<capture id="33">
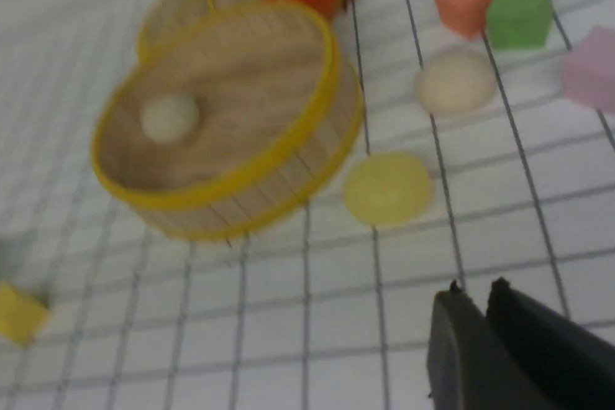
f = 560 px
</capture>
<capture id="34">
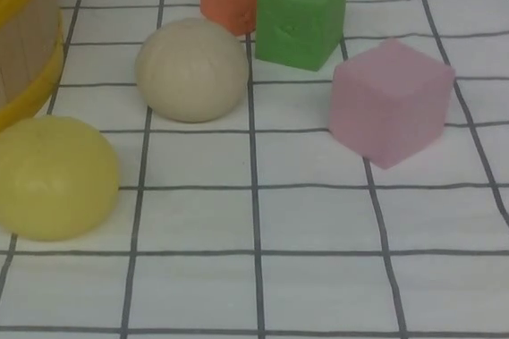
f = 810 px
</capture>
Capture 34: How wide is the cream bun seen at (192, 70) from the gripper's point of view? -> 5.1 centimetres.
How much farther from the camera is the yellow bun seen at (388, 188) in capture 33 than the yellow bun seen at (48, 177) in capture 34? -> 4.7 centimetres.
